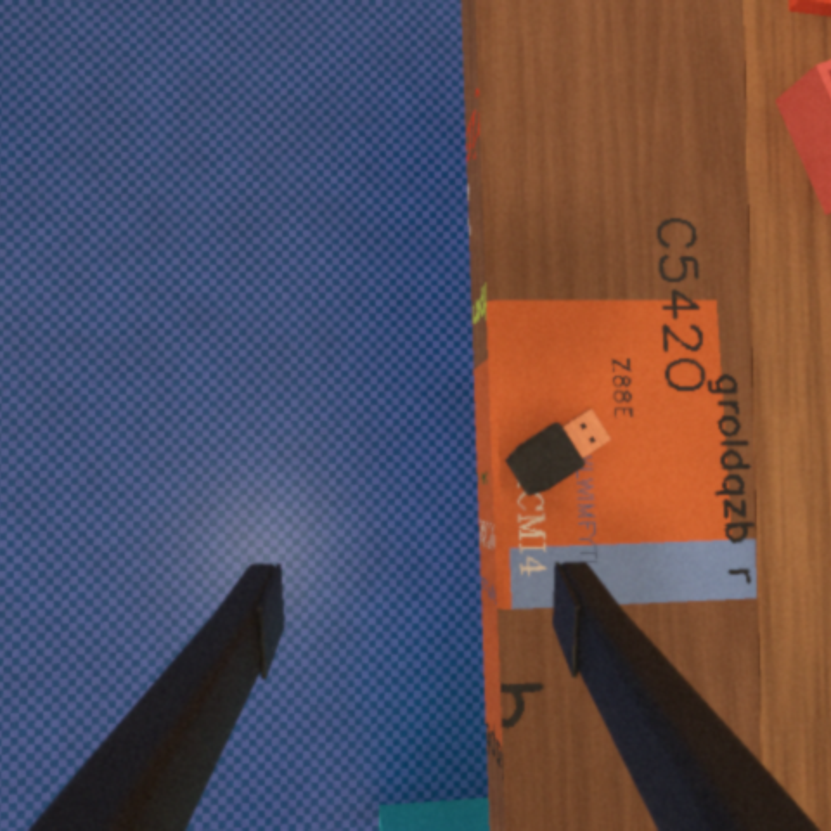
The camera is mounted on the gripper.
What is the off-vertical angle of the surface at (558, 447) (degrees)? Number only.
90
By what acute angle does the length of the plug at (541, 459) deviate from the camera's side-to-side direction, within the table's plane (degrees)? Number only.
32
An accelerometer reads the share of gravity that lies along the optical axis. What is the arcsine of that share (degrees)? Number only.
82
